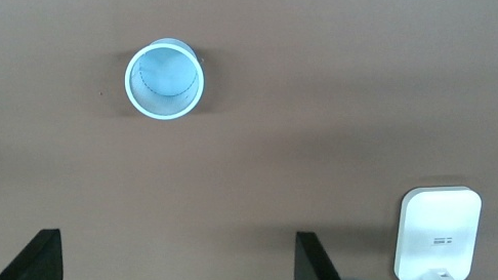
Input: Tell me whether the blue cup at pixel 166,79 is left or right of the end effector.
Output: Left
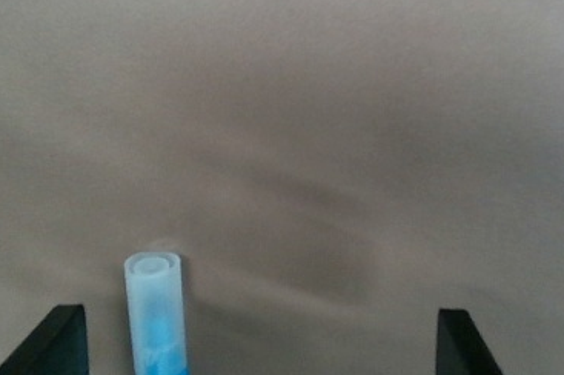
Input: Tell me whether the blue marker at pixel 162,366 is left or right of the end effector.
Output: Left
